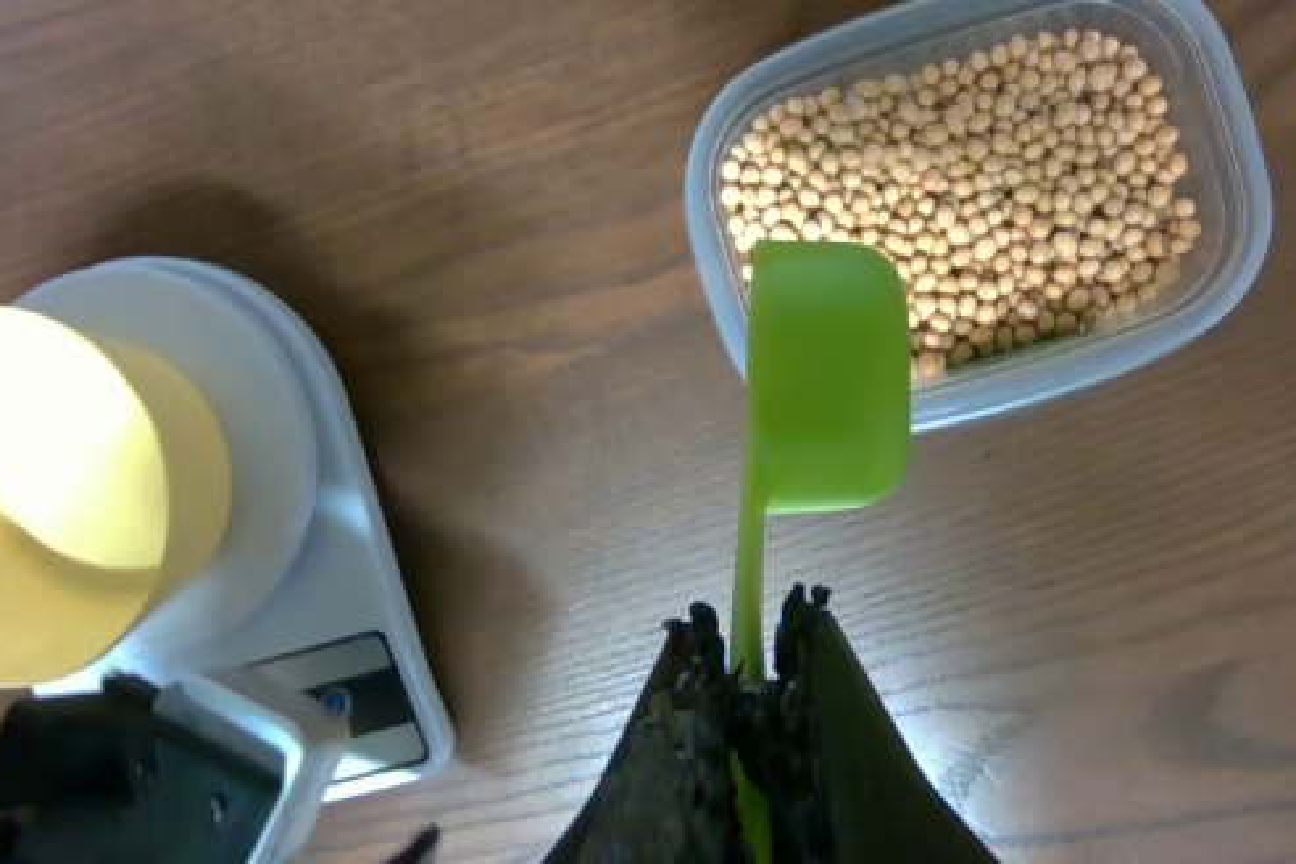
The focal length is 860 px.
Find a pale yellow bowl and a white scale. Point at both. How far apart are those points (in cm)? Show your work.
Pale yellow bowl: at (61, 451), depth ≈ 30.3 cm
White scale: at (291, 612), depth ≈ 31.9 cm
Gap in the image plane ≈ 9.7 cm
Depth gap = 31.9 - 30.3 = 1.6 cm
Distance = √(gap in the image plane² + depth gap²) = √(9.7² + 1.6²) = 9.8 cm
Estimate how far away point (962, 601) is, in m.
0.320
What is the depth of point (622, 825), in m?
0.061
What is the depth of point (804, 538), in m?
0.325
